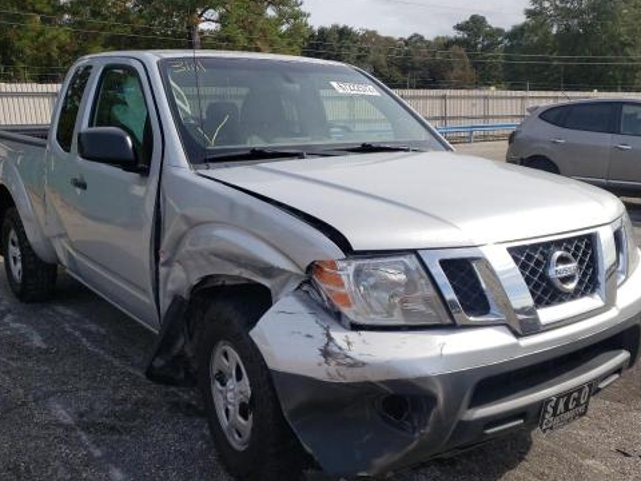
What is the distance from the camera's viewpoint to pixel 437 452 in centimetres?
223

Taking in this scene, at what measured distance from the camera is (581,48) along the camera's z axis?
69.9m

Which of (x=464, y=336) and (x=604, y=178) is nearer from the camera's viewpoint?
(x=464, y=336)

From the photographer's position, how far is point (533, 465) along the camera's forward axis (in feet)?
9.88

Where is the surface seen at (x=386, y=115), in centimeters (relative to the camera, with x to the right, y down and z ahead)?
(39, -74, 406)

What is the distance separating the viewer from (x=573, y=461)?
10.0ft

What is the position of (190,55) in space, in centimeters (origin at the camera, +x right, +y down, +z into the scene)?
(-71, -100, 369)

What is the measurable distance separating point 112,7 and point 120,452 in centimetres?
2976

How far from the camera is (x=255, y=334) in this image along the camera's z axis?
236 centimetres

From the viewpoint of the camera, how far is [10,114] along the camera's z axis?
785 inches

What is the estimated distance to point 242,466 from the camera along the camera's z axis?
2668 millimetres

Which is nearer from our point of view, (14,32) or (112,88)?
(112,88)

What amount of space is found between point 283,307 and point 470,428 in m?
0.73

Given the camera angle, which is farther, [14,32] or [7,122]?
[14,32]

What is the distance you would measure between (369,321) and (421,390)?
277 mm

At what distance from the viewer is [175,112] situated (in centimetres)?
330

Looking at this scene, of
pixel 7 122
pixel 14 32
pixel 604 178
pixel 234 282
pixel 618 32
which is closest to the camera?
pixel 234 282

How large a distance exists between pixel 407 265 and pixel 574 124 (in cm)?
884

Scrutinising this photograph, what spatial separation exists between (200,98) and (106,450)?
5.82ft

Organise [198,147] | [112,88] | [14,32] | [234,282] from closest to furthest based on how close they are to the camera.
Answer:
[234,282] → [198,147] → [112,88] → [14,32]

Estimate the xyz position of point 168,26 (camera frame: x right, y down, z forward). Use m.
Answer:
(-6.68, -9.42, 29.94)

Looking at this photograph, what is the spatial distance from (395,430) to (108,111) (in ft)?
8.95

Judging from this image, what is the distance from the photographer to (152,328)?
3474mm
